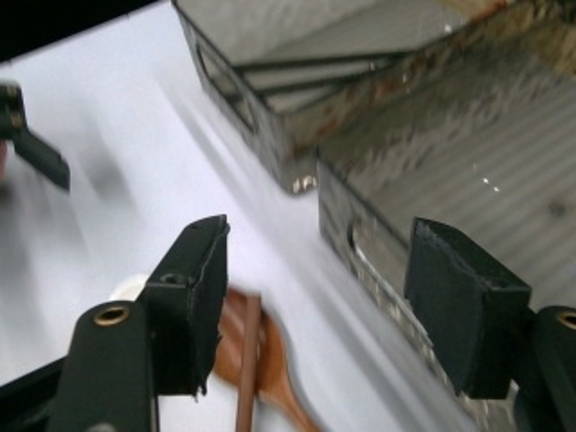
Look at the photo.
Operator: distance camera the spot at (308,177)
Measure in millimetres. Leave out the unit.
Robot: 256
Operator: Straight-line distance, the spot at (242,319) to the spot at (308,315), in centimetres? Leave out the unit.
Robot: 3.9
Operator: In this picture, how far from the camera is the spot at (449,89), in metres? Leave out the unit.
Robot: 0.249
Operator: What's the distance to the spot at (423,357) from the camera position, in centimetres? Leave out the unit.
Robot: 20.0
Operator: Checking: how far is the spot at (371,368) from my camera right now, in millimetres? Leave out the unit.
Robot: 203
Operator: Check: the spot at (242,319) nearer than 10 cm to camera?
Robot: no
